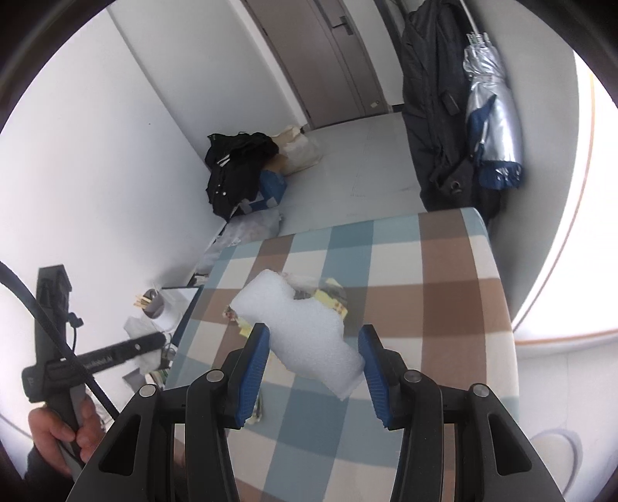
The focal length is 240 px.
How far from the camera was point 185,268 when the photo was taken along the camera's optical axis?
112.3 centimetres

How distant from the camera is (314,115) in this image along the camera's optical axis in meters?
2.167

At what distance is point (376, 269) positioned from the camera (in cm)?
28.1

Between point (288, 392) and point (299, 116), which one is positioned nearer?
point (288, 392)

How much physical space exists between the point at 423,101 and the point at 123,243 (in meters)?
1.170

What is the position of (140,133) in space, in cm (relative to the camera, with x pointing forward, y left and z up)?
(80.1, 86.7, 67.3)

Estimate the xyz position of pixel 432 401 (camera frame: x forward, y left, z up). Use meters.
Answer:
(0.062, -0.039, -0.044)

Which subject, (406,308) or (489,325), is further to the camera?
(406,308)

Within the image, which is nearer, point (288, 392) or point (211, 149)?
point (288, 392)

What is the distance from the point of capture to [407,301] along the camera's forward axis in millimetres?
238

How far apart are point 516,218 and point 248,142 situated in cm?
125.9

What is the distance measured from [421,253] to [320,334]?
0.203 metres

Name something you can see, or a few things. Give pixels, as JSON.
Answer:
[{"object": "door", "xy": [328, 58]}]

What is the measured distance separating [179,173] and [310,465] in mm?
1340

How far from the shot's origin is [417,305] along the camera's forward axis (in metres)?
0.231

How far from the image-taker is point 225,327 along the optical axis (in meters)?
0.321

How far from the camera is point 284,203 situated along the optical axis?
1391 millimetres

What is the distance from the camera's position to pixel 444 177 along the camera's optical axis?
1.063ft
